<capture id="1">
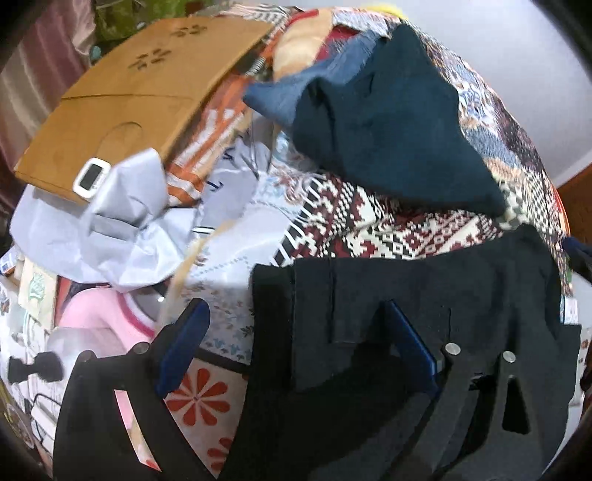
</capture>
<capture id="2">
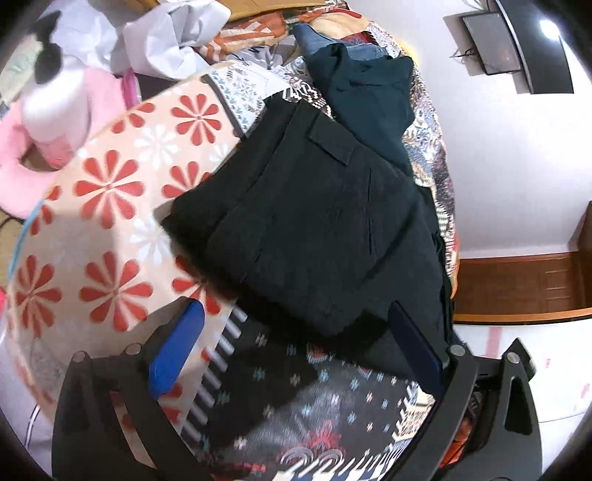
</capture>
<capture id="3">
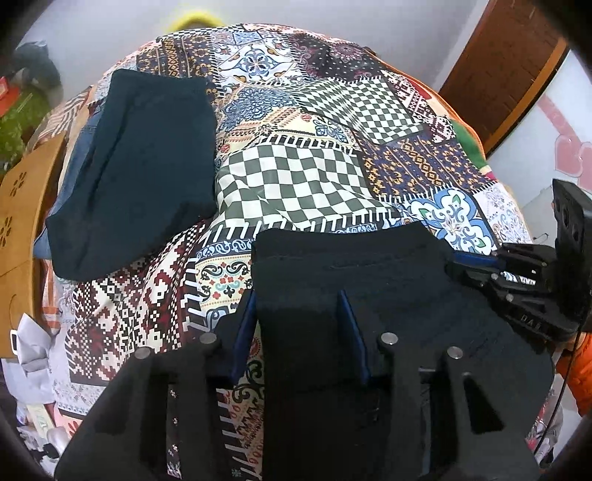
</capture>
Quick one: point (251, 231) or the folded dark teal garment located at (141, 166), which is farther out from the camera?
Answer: The folded dark teal garment located at (141, 166).
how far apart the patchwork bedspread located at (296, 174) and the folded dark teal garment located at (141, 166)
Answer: 0.201 m.
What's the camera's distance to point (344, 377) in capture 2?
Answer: 0.114 m.
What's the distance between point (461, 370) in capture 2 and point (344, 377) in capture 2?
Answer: 0.077 m.
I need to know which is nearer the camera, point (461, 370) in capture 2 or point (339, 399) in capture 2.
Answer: Point (461, 370) in capture 2.
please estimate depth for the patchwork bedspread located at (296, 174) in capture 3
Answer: 0.217 m.
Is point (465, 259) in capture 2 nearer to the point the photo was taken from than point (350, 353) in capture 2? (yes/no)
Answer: No.
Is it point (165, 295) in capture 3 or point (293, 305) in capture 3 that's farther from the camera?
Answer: Point (165, 295) in capture 3.
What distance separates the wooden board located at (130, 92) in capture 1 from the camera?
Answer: 0.203 m.
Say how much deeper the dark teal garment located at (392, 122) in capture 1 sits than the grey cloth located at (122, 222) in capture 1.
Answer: 0.053 m.
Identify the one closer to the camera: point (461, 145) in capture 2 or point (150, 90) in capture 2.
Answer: Point (150, 90) in capture 2.
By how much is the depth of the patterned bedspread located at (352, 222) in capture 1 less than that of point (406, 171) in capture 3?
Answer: 0.142 m.
